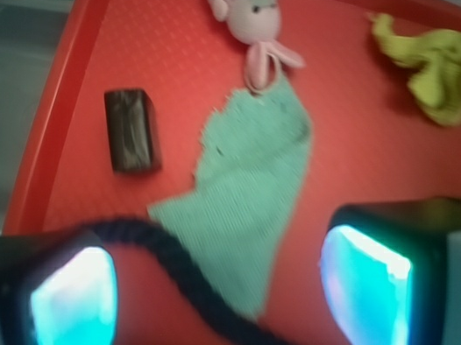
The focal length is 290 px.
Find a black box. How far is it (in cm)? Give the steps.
Pixel: (132, 130)
Endpoints: (127, 88), (137, 174)
Span in the image = √((137 - 127)² + (174 - 88)²) = 87 px
Physical span ≈ 4.8 cm
Depth = focal length · physical span / span in the image = 290 · 4.8 / 87 = 16.0 cm
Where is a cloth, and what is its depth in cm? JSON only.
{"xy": [250, 186], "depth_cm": 17.9}
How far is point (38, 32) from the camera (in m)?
0.207
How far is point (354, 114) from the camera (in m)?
0.203
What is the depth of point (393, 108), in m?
0.205
